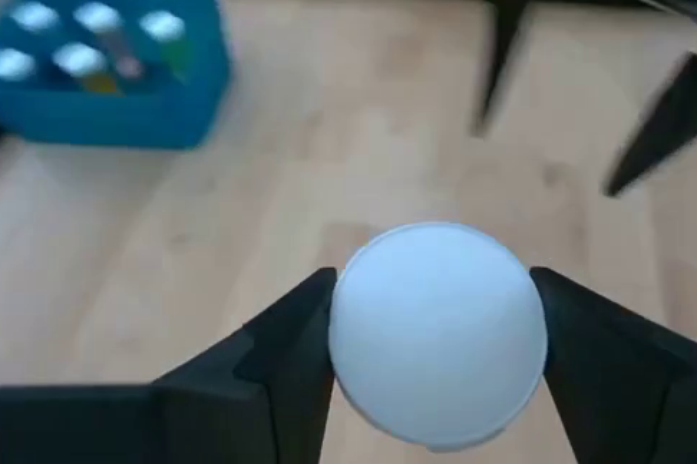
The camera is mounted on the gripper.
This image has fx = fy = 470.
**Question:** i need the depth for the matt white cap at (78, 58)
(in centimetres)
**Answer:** Around 35.1 centimetres.

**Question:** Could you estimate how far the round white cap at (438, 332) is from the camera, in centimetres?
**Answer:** Looks like 9.2 centimetres.

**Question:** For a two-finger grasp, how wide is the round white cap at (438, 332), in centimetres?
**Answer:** My estimate is 4.4 centimetres.

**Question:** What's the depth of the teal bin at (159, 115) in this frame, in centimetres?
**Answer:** Depth: 34.2 centimetres.

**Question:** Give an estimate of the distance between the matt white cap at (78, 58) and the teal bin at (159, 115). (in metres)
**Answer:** About 0.083 metres, straight-line.

